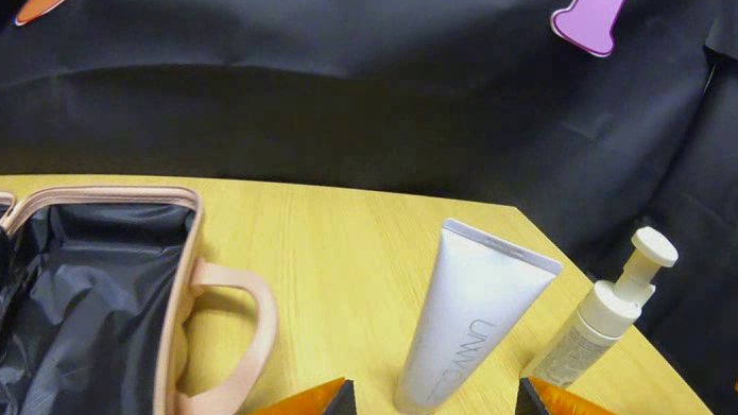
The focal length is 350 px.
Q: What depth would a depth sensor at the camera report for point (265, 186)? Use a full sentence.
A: Point (265, 186) has a depth from the camera of 0.449 metres.
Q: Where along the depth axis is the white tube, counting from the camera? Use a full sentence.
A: The camera is separated from the white tube by 0.139 metres.
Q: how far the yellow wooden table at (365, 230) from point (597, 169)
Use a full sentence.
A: A string stretched from the yellow wooden table at (365, 230) to point (597, 169) would measure 0.454 metres.
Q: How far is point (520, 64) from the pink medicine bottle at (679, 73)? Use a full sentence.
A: I can't tell, because I don't see any pink medicine bottle.
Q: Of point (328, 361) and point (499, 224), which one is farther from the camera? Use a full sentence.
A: Of point (499, 224) and point (328, 361), the one with the larger depth is point (499, 224).
